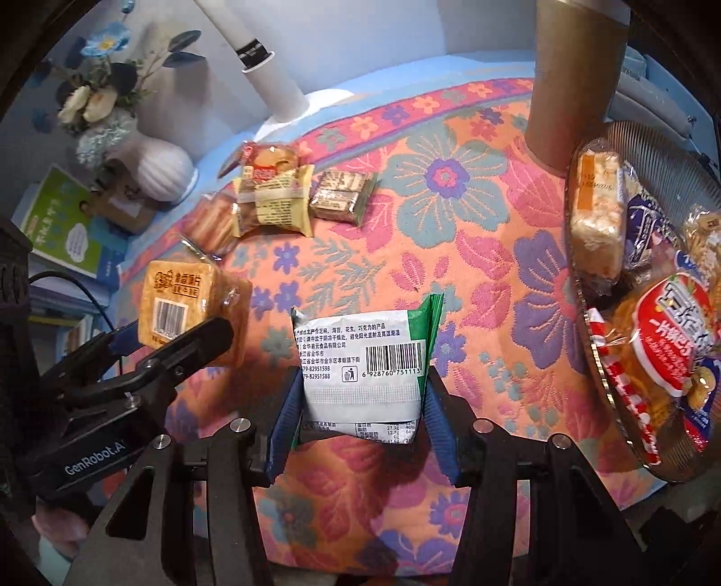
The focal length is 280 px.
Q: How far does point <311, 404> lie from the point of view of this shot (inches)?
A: 4.3 inches
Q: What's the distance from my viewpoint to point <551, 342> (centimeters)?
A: 15.7 centimeters
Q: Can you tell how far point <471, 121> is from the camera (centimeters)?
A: 22.3 centimeters
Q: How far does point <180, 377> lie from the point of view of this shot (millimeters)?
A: 96 millimeters
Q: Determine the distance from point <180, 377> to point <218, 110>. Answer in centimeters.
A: 43.0 centimeters
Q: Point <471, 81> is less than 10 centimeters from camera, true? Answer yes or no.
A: no
